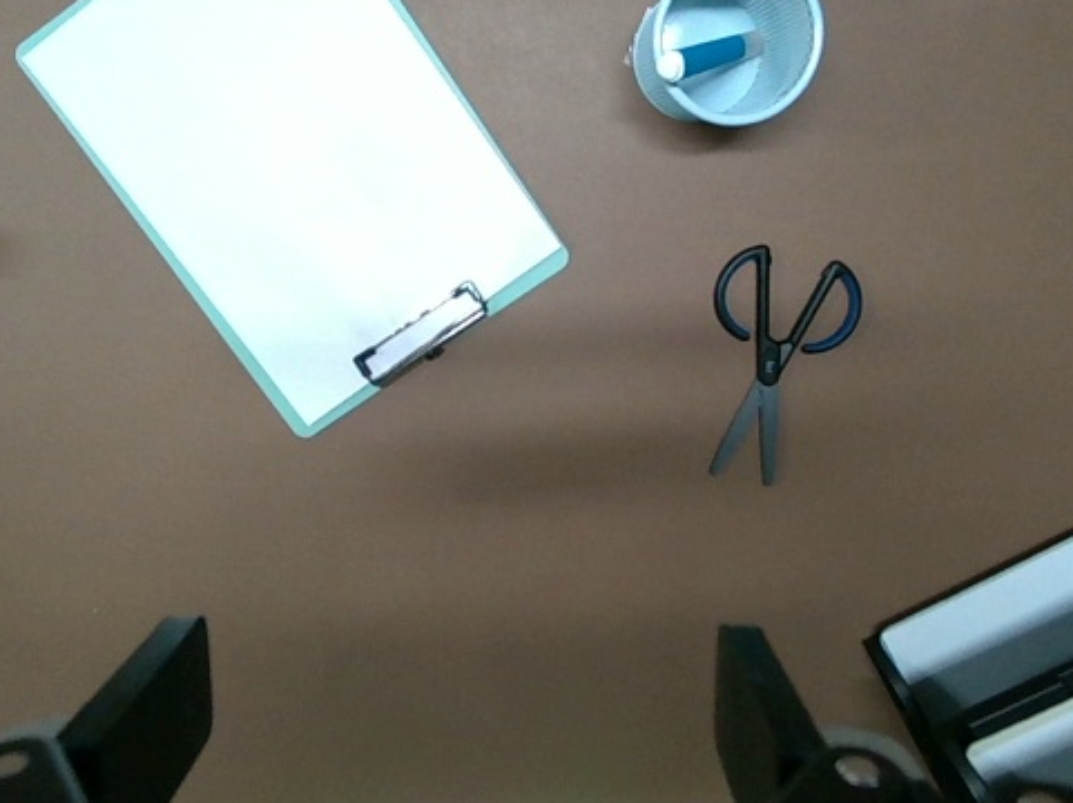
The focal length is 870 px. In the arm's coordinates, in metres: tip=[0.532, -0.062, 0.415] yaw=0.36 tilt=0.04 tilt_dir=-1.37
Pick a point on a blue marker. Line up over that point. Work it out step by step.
Blue marker: at (712, 54)
Where the gripper would land: (508, 325)
Offset right in the picture: about 0.120 m
Offset up in the picture: about 0.166 m
Picture right, in the arm's axes = (cos(yaw), sin(yaw)) = (cos(0.36), sin(0.36)) = (0.936, 0.352)
Picture up, in the arm's axes = (-sin(yaw), cos(yaw)) = (-0.352, 0.936)
Move = offset right * picture right + offset up * picture up = 0.120 * (0.936, 0.352) + 0.166 * (-0.352, 0.936) = (0.054, 0.198) m
Target = tip + move = (0.532, -0.062) + (0.054, 0.198) = (0.586, 0.136) m
Distance to move = sqrt(0.054^2 + 0.198^2) = 0.205 m
Lined up before moving (within 0.02 m)? 0.205 >= 0.02, so no
